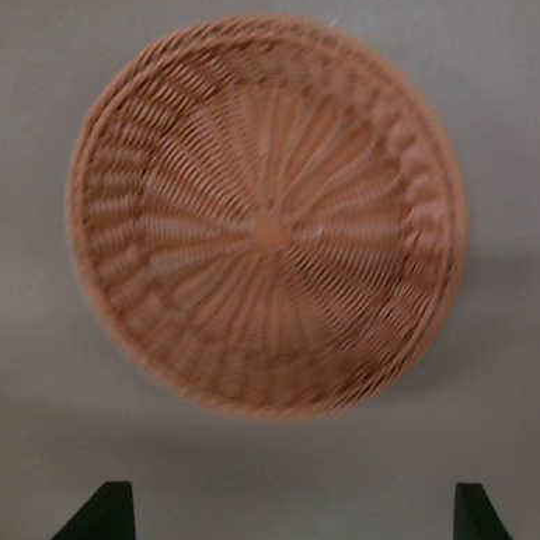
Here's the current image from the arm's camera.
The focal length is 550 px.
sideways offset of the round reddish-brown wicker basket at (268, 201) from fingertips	0.042 m left.
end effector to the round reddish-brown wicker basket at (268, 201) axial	0.287 m.
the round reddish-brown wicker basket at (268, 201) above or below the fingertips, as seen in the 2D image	Above.
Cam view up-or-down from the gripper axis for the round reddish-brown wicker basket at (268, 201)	Up.
